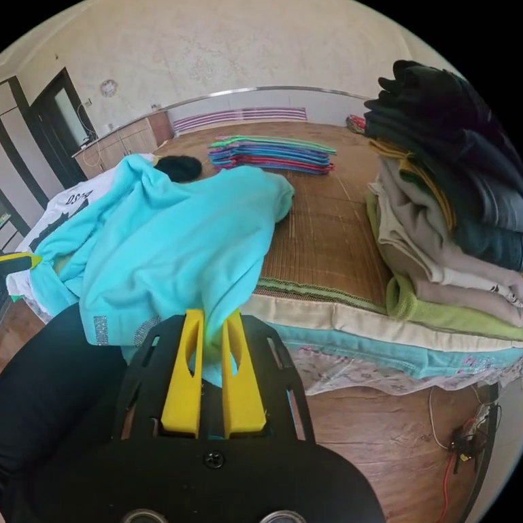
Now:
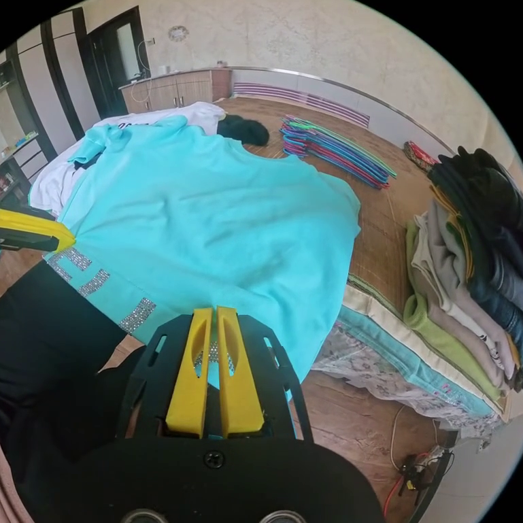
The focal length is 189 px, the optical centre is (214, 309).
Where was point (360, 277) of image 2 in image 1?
[316, 284]
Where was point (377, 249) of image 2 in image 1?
[333, 241]
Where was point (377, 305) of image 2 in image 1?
[346, 310]
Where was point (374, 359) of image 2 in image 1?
[371, 367]
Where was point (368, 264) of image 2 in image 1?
[324, 264]
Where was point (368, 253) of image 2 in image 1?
[323, 250]
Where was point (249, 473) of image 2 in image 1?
on the gripper
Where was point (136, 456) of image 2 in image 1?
on the gripper
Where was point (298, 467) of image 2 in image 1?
on the gripper
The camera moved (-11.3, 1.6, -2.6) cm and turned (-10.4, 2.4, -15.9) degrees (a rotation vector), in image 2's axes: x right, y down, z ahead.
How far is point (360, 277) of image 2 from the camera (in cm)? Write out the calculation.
In image 1: (316, 284)
Lens distortion: too large to triangulate
Depth ≈ 28.0 cm
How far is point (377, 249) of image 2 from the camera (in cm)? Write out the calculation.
In image 1: (333, 241)
Lens distortion: too large to triangulate
Depth ≈ 30.9 cm
